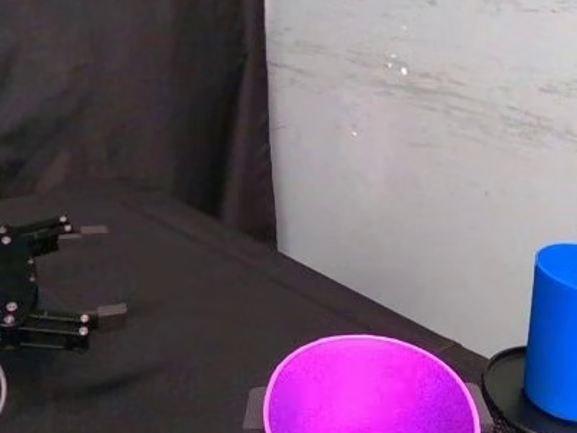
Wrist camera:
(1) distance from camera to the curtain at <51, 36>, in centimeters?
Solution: 77.1 centimeters
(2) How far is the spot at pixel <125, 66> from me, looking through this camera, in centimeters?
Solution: 84.4 centimeters
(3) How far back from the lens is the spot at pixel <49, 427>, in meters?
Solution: 0.409 meters
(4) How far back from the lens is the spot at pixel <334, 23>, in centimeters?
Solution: 89.0 centimeters
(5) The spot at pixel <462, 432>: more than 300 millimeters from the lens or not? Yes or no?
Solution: no
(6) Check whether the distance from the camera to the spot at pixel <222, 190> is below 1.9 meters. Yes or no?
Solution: yes
